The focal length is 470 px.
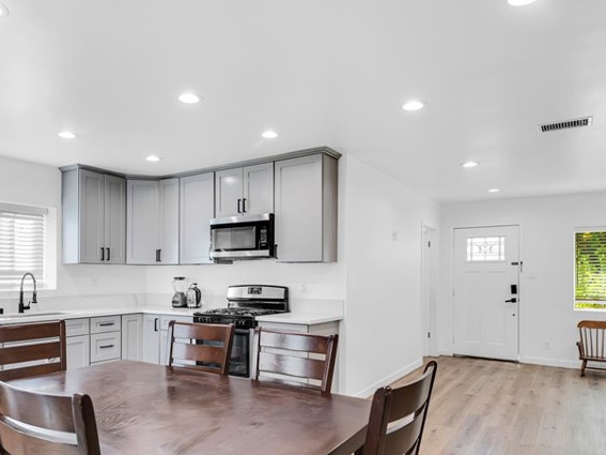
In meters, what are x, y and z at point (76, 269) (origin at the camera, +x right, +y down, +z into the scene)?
(-2.49, 0.46, 4.91)

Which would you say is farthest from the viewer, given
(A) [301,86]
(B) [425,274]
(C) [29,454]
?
(B) [425,274]

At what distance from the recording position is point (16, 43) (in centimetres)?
226

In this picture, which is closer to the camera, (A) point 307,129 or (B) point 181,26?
(B) point 181,26

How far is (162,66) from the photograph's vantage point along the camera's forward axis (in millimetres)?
2577

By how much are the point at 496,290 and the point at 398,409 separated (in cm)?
647

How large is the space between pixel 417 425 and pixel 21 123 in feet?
11.4

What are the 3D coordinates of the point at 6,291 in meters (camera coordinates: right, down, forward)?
(-2.86, 0.62, 4.25)

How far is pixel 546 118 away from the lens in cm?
360

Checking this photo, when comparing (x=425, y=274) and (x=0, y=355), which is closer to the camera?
(x=0, y=355)

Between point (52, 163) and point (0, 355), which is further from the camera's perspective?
point (52, 163)

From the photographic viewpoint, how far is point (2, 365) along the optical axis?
2237 millimetres

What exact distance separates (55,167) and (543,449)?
5.12 meters

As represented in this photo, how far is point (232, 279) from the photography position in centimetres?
510

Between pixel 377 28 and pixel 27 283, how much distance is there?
161 inches

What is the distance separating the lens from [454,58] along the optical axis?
2.60 meters

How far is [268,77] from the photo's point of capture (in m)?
2.77

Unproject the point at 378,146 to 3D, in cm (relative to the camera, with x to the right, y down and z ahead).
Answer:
(64, -68, 427)

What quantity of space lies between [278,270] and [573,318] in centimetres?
431

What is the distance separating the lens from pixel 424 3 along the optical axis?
209 cm

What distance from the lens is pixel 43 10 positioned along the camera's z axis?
200 cm

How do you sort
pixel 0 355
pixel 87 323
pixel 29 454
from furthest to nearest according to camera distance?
pixel 87 323, pixel 0 355, pixel 29 454

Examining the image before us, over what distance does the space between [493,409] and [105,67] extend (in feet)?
14.5
